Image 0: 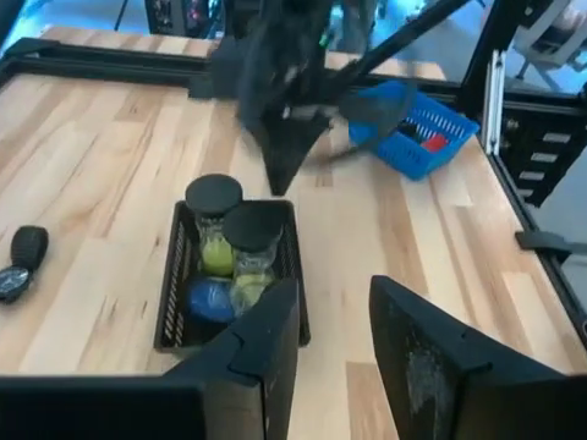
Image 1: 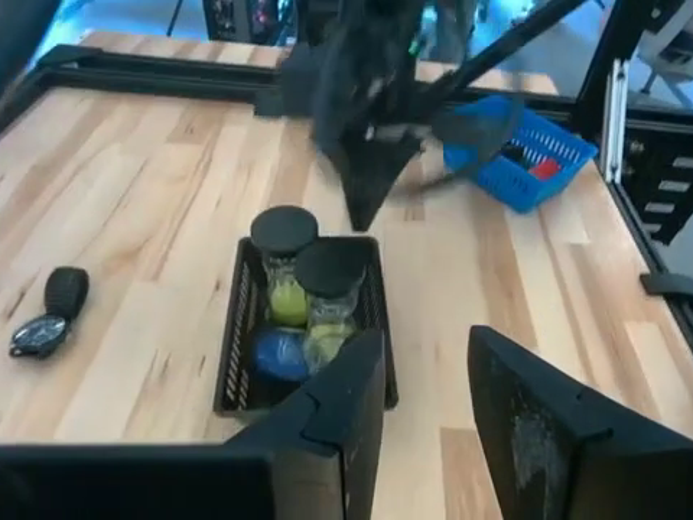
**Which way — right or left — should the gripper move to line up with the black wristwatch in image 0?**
left

